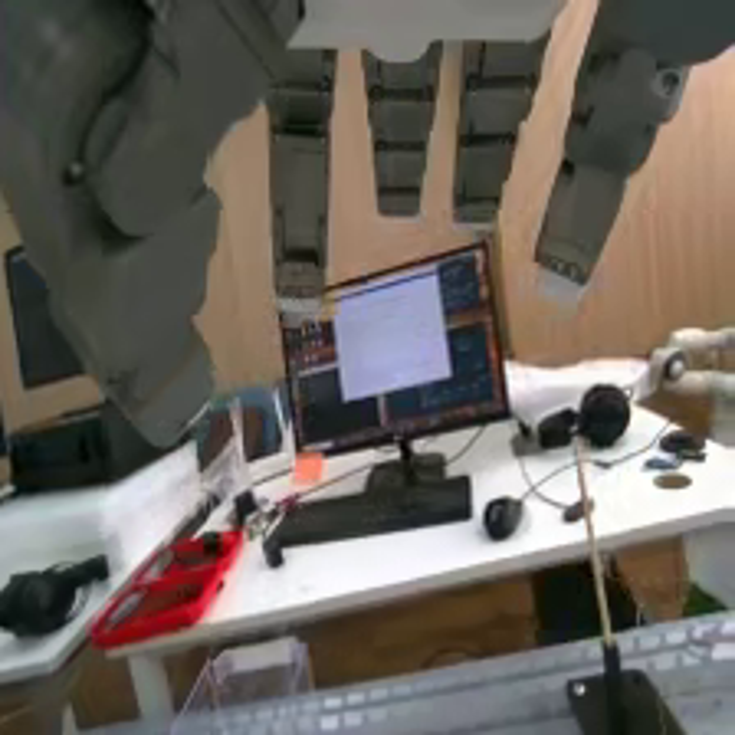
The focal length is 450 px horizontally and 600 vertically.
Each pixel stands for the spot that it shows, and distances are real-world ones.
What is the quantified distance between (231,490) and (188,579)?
12.77 inches

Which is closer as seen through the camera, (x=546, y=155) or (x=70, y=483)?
(x=70, y=483)

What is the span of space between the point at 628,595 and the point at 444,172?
207.0 centimetres

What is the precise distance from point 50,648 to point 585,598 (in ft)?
3.592

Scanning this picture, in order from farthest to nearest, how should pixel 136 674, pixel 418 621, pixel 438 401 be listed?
pixel 418 621, pixel 438 401, pixel 136 674

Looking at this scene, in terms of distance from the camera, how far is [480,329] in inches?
41.09

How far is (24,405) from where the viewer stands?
2.816 meters

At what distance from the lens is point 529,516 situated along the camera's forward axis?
0.814 meters

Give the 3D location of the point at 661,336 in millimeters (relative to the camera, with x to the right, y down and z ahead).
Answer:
(1572, -122, 2426)

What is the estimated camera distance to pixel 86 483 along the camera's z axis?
1120mm

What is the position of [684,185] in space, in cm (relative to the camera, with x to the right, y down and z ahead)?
(166.6, -72.7, 238.0)

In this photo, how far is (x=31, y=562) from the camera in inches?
41.44

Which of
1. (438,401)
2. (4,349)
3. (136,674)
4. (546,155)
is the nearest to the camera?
(136,674)

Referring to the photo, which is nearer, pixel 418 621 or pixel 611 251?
pixel 418 621

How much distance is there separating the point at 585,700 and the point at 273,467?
1.136 metres

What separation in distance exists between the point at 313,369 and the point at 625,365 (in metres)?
0.798

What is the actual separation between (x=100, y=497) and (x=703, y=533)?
1233 mm

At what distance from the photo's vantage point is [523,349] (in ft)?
8.040

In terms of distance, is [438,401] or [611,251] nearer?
[438,401]

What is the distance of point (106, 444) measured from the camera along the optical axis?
1.090 m

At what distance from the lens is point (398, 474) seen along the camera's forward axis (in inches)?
43.58

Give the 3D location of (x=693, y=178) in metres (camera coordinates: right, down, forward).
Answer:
(1.717, -0.753, 2.378)

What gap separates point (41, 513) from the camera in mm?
1049
